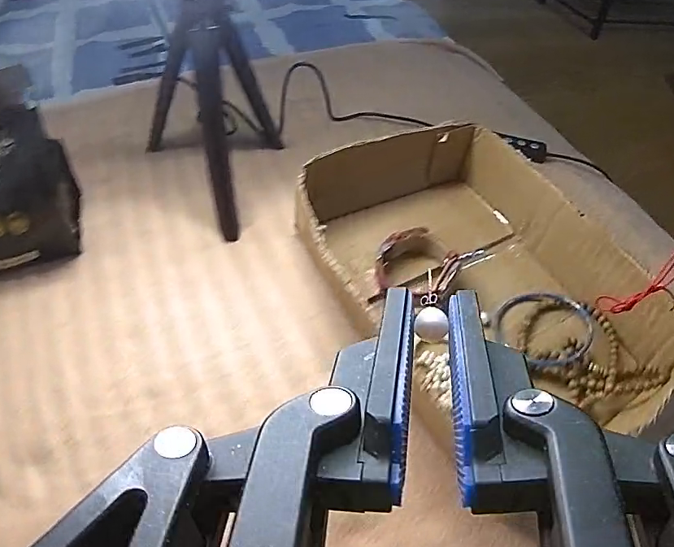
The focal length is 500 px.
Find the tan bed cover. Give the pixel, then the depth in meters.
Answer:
(19, 356), 0.286 meters

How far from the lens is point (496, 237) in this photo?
38.1cm

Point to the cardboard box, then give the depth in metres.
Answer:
(589,226), 0.321 metres

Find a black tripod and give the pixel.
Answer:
[206, 120]

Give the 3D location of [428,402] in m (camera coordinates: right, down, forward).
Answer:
(0.044, 0.067, 0.250)

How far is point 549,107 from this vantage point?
1.152 metres

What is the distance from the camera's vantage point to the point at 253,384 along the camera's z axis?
0.299 m

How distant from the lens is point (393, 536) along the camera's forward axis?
0.247m

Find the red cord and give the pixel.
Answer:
(670,271)

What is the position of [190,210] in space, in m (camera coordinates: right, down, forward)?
(-0.117, -0.046, 0.385)

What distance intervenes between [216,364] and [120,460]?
8.8 centimetres

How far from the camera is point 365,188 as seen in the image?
0.377 metres

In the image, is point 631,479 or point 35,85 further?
point 35,85

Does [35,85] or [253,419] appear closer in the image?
[253,419]

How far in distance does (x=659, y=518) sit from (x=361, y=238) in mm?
322

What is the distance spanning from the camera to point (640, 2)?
1863 mm

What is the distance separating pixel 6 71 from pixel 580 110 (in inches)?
50.76

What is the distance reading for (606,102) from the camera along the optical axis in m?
1.201

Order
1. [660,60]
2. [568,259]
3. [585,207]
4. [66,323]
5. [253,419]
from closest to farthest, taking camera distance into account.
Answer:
[253,419], [66,323], [568,259], [585,207], [660,60]

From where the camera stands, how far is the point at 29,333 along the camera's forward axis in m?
0.298

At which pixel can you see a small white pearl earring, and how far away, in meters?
(430, 323), 0.120 meters

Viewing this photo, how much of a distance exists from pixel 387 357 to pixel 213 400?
21.8 centimetres
